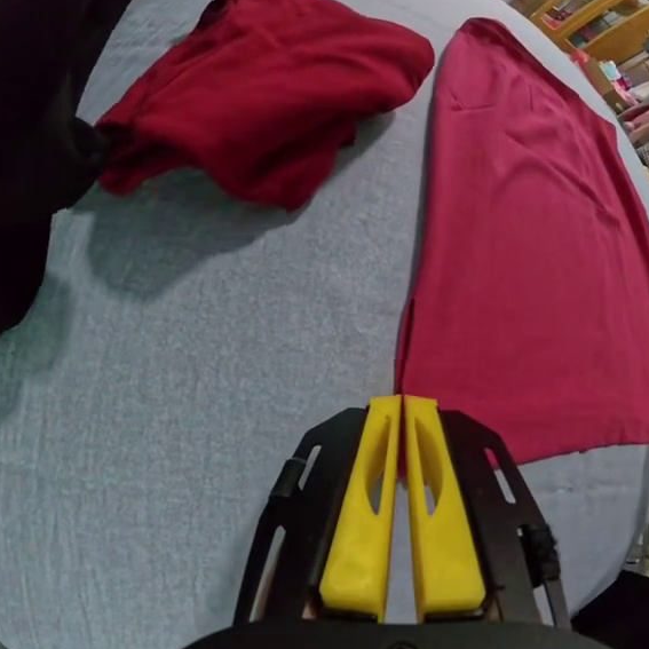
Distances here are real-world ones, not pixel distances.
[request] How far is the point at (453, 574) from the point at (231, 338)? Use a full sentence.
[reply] The 3D distance between the point at (453, 574) and the point at (231, 338) comes to 11.3cm.
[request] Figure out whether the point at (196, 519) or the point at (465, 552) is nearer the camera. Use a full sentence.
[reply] Weighing the point at (465, 552) against the point at (196, 519) for camera distance, the nearer is the point at (465, 552).
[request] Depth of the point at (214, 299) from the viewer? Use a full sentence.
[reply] Seen from the camera, the point at (214, 299) lies at a depth of 13.2cm.
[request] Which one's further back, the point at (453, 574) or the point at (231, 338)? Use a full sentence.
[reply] Comparing the point at (231, 338) and the point at (453, 574), the more distant object is the point at (231, 338).
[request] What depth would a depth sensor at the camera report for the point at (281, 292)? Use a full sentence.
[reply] Seen from the camera, the point at (281, 292) lies at a depth of 14.1cm.
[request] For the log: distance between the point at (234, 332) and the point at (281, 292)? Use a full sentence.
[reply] The point at (234, 332) and the point at (281, 292) sit about 2.6cm from each other.
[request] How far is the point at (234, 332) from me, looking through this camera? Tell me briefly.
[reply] The camera is separated from the point at (234, 332) by 13.2cm.
